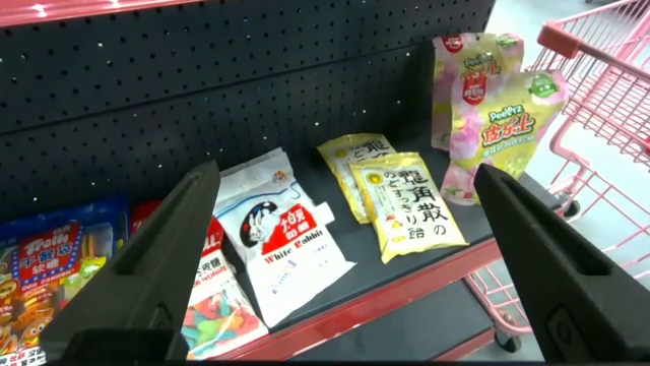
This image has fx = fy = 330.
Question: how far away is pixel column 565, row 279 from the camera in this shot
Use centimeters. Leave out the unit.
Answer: 7.8

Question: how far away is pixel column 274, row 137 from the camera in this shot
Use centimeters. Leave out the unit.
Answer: 57.4

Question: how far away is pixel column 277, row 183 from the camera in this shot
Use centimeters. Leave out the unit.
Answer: 50.8

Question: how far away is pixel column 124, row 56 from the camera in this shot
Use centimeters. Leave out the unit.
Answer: 40.3

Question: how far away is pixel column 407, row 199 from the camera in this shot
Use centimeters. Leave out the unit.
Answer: 51.8

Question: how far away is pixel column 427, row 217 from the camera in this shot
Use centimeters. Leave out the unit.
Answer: 50.1

